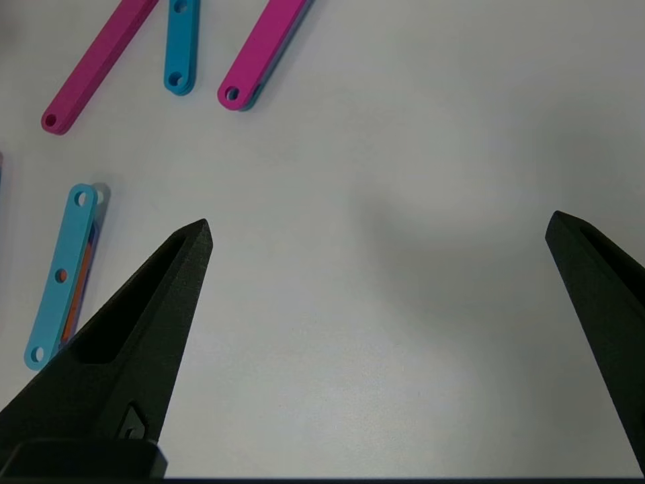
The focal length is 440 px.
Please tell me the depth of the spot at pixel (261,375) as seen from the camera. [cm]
That's 25 centimetres.
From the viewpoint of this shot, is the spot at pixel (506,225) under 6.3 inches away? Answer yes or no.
no
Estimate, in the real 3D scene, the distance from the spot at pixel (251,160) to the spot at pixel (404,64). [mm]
Roughly 106 millimetres.
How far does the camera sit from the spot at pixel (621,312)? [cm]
It's roughly 8 centimetres from the lens.
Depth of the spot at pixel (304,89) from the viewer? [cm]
Close to 27 centimetres.
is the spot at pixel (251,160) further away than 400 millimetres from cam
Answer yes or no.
no
